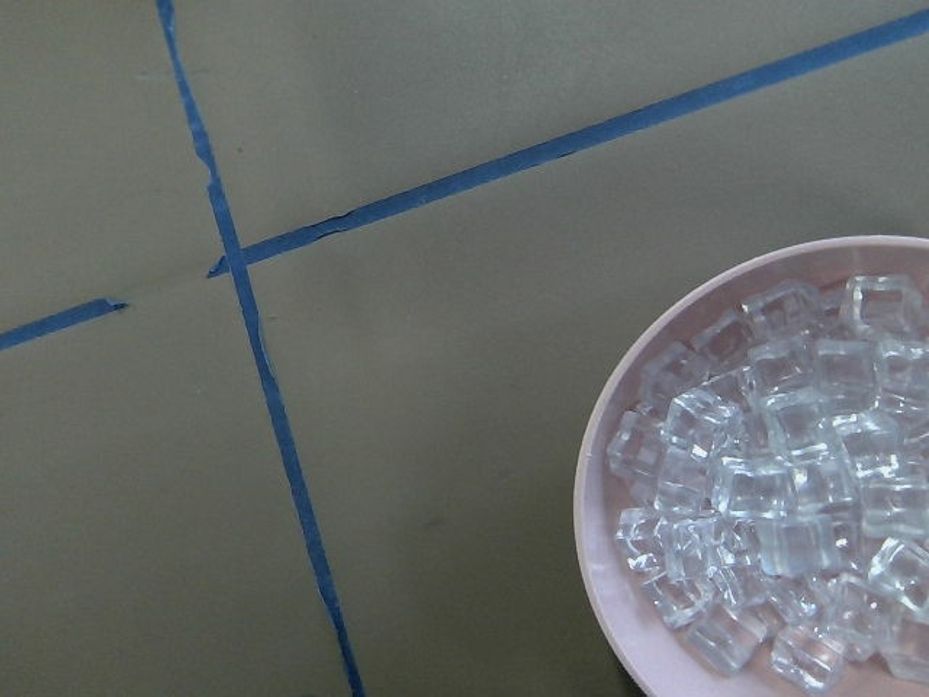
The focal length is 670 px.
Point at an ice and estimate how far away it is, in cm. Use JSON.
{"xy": [881, 305], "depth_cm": 27.0}
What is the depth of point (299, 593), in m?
0.383
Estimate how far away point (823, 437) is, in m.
0.276
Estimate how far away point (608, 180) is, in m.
0.342
